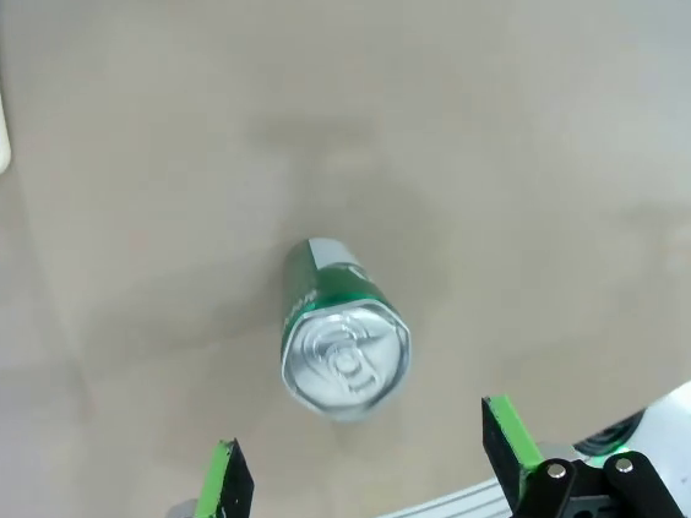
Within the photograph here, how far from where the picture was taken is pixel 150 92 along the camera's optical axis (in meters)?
0.24

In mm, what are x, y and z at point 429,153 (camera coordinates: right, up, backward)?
(56, 71, -289)

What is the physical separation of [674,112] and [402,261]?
0.32 meters

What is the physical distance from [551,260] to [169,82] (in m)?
0.30

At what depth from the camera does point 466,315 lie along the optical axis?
12.43 inches

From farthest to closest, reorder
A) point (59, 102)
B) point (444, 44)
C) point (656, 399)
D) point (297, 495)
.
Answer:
1. point (656, 399)
2. point (297, 495)
3. point (444, 44)
4. point (59, 102)

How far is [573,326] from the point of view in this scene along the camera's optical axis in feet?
1.12

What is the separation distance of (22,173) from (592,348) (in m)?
0.47

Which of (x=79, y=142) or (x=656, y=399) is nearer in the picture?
(x=79, y=142)

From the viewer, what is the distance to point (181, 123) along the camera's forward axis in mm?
251

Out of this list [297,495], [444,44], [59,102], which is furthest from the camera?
[297,495]

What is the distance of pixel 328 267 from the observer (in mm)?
216

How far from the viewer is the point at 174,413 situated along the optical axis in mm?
280

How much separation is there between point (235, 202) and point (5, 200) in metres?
0.16

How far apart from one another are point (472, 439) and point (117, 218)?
0.32 metres

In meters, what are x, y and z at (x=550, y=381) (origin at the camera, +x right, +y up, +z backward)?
(0.179, -0.105, -0.348)

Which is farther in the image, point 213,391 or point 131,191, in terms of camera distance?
point 213,391

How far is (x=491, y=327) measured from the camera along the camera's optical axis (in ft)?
1.06

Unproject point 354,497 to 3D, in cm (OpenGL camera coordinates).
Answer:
(0.8, -19.4, -32.6)

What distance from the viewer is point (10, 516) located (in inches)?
10.23

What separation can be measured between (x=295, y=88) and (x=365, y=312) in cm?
16.3

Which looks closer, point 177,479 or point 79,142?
point 79,142

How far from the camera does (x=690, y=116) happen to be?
1.108 ft
